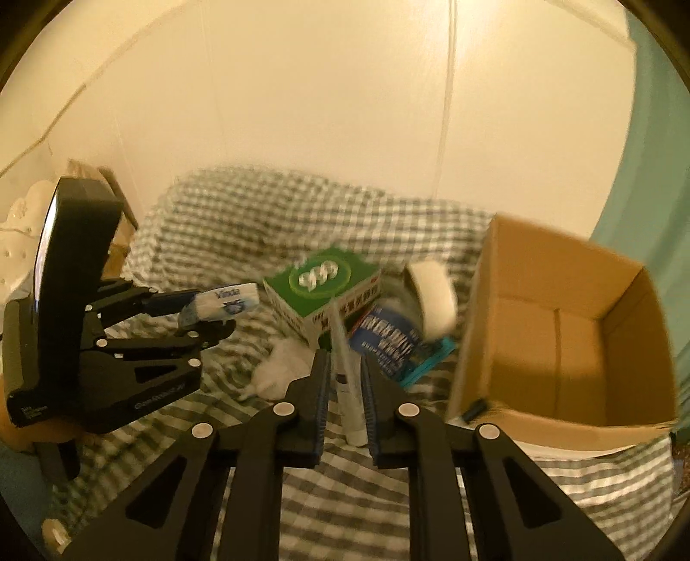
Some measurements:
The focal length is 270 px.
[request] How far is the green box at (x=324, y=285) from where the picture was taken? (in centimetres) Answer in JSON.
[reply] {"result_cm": 23.7}
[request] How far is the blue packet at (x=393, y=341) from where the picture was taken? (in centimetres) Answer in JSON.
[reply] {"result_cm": 21.5}
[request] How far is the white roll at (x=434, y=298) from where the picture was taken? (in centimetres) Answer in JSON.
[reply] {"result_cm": 21.0}
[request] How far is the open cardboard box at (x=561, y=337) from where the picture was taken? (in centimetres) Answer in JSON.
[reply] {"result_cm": 21.2}
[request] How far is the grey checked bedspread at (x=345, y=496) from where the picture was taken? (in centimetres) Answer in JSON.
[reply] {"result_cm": 13.5}
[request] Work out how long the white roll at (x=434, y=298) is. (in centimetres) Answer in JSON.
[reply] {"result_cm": 6.7}
